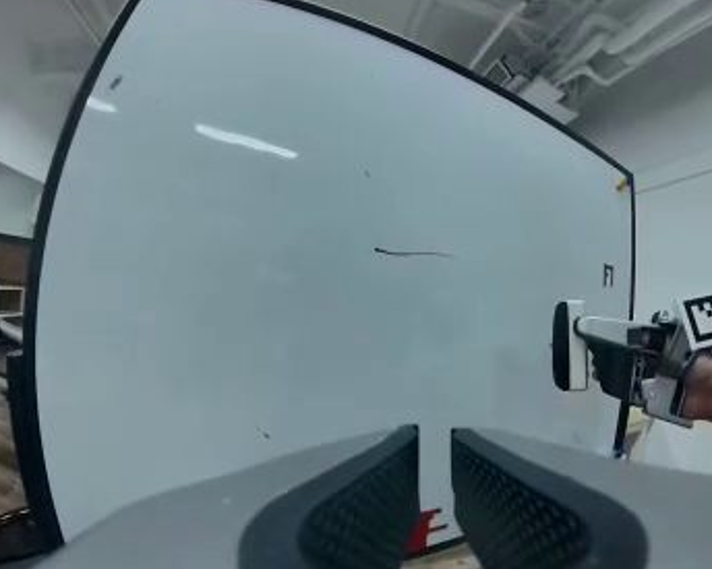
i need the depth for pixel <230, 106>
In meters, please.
0.390 meters
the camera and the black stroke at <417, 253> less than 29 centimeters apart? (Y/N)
N
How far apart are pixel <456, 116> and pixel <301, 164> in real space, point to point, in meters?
0.292 meters
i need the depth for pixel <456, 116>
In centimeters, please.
49.1 centimeters
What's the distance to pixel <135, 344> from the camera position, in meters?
0.358 meters
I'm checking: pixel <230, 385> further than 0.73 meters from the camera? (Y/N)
N
